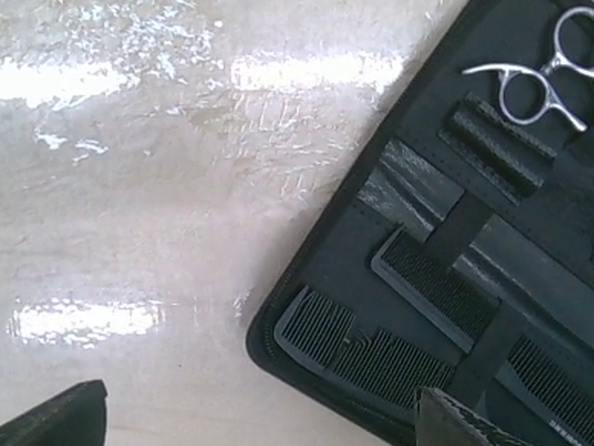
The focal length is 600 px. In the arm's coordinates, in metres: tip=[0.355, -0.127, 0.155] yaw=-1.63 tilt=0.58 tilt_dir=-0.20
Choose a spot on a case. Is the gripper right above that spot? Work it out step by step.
Case: pixel (588, 268)
Spot straight below the gripper: (242, 269)
Offset right in the picture ≈ 0.173 m
Offset up in the picture ≈ -0.001 m
Picture right, in the arm's axes = (cos(yaw), sin(yaw)) = (cos(-1.63), sin(-1.63)) = (-0.059, -0.998)
Picture up, in the arm's axes = (-sin(yaw), cos(yaw)) = (0.998, -0.059)
Move = offset right × picture right + offset up × picture up = 0.173 × (-0.059, -0.998) + (-0.001) × (0.998, -0.059) = (-0.011, -0.173) m
New position = tip + move = (0.355, -0.127) + (-0.011, -0.173) = (0.344, -0.300) m
Distance to move = √((-0.011)² + (-0.173)²) = 0.173 m
Lined up (within 0.02 m)? 0.173 ≥ 0.02, so no
